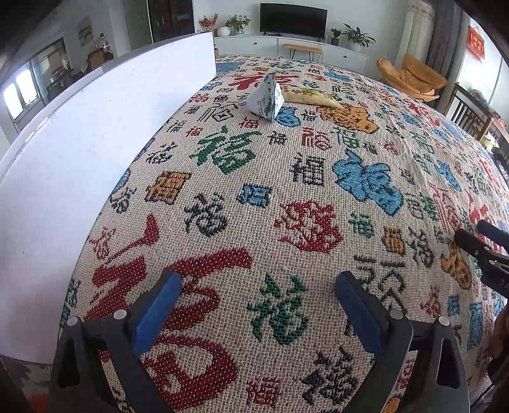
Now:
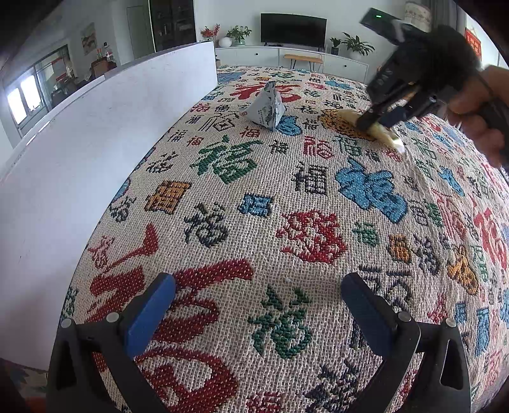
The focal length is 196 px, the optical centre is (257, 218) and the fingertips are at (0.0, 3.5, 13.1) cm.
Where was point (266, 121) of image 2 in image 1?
[265, 111]
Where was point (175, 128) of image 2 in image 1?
[174, 119]
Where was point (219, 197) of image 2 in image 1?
[219, 187]
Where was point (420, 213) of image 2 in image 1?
[415, 206]
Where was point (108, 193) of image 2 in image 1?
[108, 184]
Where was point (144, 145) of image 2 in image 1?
[143, 136]
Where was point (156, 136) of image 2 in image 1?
[154, 127]
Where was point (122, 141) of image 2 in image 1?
[121, 133]
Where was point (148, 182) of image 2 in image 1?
[148, 173]
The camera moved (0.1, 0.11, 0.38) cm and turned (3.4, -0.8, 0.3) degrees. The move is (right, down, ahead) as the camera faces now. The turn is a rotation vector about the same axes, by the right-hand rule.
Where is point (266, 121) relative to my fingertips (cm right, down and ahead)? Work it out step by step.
Same point in image 1: (265, 111)
Lens distortion: too large to triangulate
Depth by eye: about 19.7 cm
Right of the camera: about 1.0 cm
Down from the camera: about -10.8 cm
From the fingertips = (right, down, depth) - fingertips = (1.0, -10.8, 19.7) - (0.0, 3.5, 13.1) = (1.0, -14.3, 6.6) cm
Between the fingers? no
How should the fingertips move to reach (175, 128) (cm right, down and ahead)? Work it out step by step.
Same point in image 1: (174, 119)
Lens distortion: too large to triangulate
Depth by eye: about 21.7 cm
Right of the camera: about -10.6 cm
Down from the camera: about -11.6 cm
From the fingertips = (right, down, depth) - fingertips = (-10.6, -11.6, 21.7) - (0.0, 3.5, 13.1) = (-10.6, -15.1, 8.6) cm
Between the fingers? no
